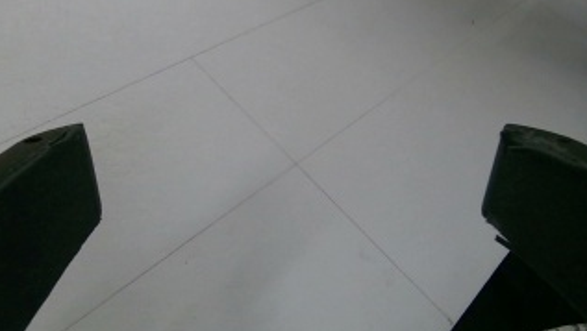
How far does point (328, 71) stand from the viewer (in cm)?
26.1

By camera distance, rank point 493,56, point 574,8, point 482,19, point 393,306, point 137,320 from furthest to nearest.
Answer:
1. point 574,8
2. point 482,19
3. point 493,56
4. point 393,306
5. point 137,320

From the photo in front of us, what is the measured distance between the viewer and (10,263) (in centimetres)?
6.1

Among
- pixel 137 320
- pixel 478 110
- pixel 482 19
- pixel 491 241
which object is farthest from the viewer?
pixel 482 19

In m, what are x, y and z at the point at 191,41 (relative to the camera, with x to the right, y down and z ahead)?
(-0.063, -0.077, 0.246)

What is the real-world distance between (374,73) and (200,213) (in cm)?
15.3

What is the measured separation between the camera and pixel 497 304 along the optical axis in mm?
202

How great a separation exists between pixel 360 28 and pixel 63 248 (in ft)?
0.861

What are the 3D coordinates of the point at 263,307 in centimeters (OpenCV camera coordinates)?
(-1.3, 6.2, 17.2)

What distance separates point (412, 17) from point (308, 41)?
0.315ft

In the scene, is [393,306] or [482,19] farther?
[482,19]

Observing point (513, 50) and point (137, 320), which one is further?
point (513, 50)

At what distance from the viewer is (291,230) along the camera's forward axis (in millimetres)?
195

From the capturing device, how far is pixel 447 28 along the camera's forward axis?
1.045ft

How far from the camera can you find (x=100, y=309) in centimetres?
15.4

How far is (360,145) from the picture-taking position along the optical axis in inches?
9.25

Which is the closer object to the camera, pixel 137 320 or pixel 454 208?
pixel 137 320

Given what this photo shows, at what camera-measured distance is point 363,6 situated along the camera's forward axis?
1.012ft

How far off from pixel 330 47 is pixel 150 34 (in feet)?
0.382

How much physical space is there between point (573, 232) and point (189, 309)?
138 mm

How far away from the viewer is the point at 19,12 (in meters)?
0.225

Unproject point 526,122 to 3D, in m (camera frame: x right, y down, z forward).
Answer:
(0.156, -0.028, 0.282)

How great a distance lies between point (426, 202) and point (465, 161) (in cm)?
4.4
